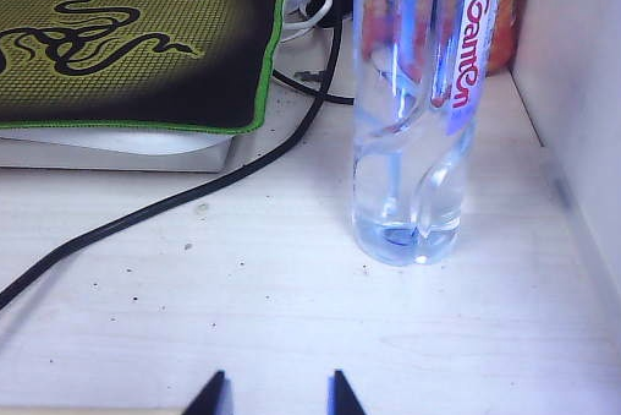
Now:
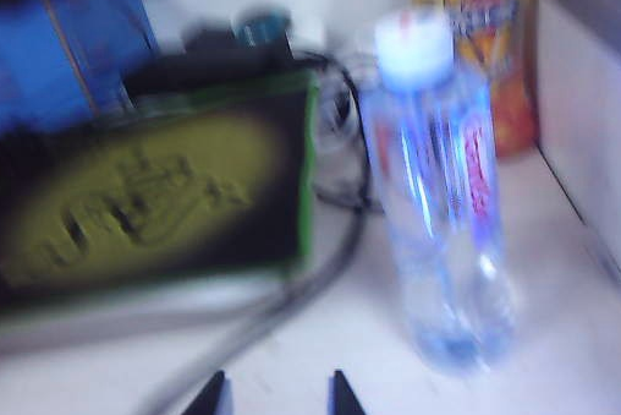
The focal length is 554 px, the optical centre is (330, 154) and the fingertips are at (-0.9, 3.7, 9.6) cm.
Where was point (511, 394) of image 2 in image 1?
[443, 291]
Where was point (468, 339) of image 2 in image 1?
[411, 229]
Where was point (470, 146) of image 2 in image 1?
[471, 20]
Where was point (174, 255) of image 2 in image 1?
[105, 93]
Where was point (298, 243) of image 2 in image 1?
[253, 108]
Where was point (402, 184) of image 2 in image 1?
[384, 55]
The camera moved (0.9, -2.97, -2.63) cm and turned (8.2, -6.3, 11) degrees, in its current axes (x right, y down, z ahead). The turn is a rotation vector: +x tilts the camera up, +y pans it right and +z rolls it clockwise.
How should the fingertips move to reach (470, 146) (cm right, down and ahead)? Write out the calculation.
In image 1: (471, 20)
Lens distortion: small
With the camera's turn undone = (471, 20) rotated by (-8.2, 6.3, -11) degrees = (512, 68)
Parallax in y = 68 - 146 = -78 px
Pixels from centre = 68 - 154 = -86 px
Depth = (focal length * move down - pixels from centre * move ahead) / parallax = (554 * (-2.97) - (-86) * (-2.63)) / (-78) = (-1645.38 - 226.18) / (-78) = -1871.56 / (-78) = 24.0 cm
Right of the camera = (x - centre x) * depth / focal length = (470 - 330) * 24.0 / 554 = 6.1 cm
Down from the camera = (y - centre y) * depth / focal length = (146 - 154) * 24.0 / 554 = -0.3 cm
Offset = (right, down, depth) - fingertips = (6.1, -0.3, 24.0) - (-0.9, 3.7, 9.6) = (7.0, -4.0, 14.4) cm
Is that point where the fingertips would close? no
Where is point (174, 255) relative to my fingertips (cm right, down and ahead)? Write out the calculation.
In image 1: (105, 93)
Lens distortion: small
With the camera's turn undone = (105, 93) rotated by (-8.2, 6.3, -11) degrees = (173, 210)
Parallax in y = 210 - 255 = -45 px
Pixels from centre = 210 - 154 = 56 px
Depth = (focal length * move down - pixels from centre * move ahead) / parallax = (554 * (-2.97) - 56 * (-2.63)) / (-45) = (-1645.38 - (-147.28)) / (-45) = -1498.1 / (-45) = 33.3 cm
Right of the camera = (x - centre x) * depth / focal length = (174 - 330) * 33.3 / 554 = -9.4 cm
Down from the camera = (y - centre y) * depth / focal length = (255 - 154) * 33.3 / 554 = 6.1 cm
Offset = (right, down, depth) - fingertips = (-9.4, 6.1, 33.3) - (-0.9, 3.7, 9.6) = (-8.5, 2.4, 23.7) cm
Is that point where the fingertips would close? no
